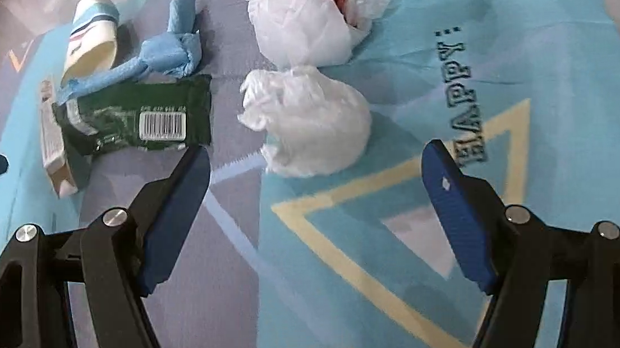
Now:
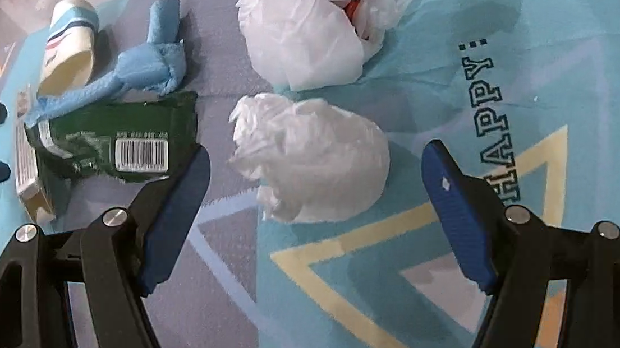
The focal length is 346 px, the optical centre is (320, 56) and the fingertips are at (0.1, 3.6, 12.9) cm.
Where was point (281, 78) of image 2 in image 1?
[283, 57]
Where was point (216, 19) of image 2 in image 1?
[227, 14]
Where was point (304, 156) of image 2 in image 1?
[301, 125]
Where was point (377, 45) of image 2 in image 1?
[365, 32]
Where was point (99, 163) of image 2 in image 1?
[123, 135]
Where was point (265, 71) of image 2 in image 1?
[270, 53]
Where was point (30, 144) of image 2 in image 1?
[56, 122]
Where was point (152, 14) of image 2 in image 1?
[171, 9]
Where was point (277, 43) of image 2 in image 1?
[280, 28]
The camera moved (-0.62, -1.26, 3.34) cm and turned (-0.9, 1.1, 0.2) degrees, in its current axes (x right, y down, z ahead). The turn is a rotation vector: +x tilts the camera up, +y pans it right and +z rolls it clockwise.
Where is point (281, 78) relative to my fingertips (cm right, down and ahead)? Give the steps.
In image 1: (283, 57)
Lens distortion: small
Corrected for the turn = (283, 57) rotated by (0.9, -1.1, -0.2) degrees = (276, 52)
Shift in y = 52 − 78 = -26 px
Pixels from centre = 52 − 56 = -4 px
Depth = (focal length × move down − pixels from centre × move ahead) ÷ shift = (346 × (-1.26) − (-4) × 3.34) ÷ (-26) = (-435.96 − (-13.36)) ÷ (-26) = -422.6 ÷ (-26) = 16.3 cm
Right of the camera = (x − centre x) × depth ÷ focal length = (281 − 320) × 16.3 ÷ 346 = -1.8 cm
Down from the camera = (y − centre y) × depth ÷ focal length = (78 − 56) × 16.3 ÷ 346 = 1.0 cm
From the fingertips = (right, down, depth) − fingertips = (-1.8, 1.0, 16.3) − (0.1, 3.6, 12.9) = (-1.9, -2.6, 3.4) cm
Between the fingers? no
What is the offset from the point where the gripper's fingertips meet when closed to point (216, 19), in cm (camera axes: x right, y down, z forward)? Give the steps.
In image 1: (227, 14)
Lens distortion: too large to triangulate
Depth ≈ 24.1 cm
Right of the camera ≈ -7.5 cm
Down from the camera ≈ -2.7 cm
From the fingertips = (right, down, depth) − fingertips = (-7.5, -2.7, 24.1) − (0.1, 3.6, 12.9) = (-7.6, -6.3, 11.2) cm
Between the fingers? no
